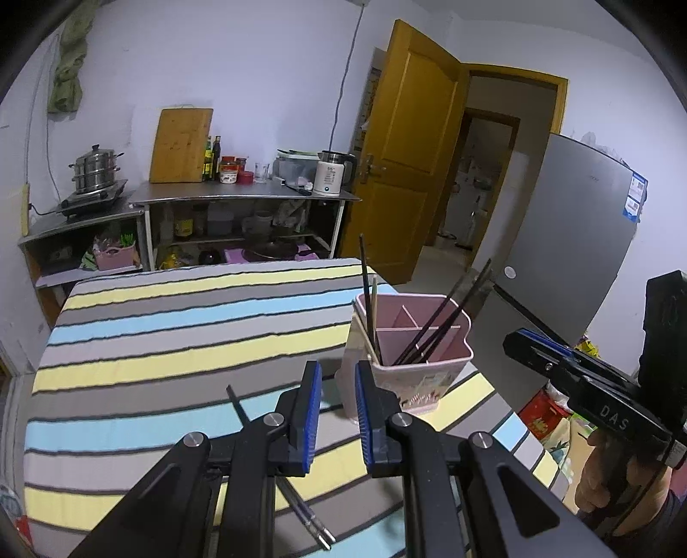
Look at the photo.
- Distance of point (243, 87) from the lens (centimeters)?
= 106.5
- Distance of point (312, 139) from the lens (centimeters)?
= 148.4
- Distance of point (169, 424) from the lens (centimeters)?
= 24.4
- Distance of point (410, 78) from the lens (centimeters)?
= 113.7
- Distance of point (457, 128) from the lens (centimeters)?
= 154.8
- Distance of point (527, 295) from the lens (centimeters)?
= 92.4
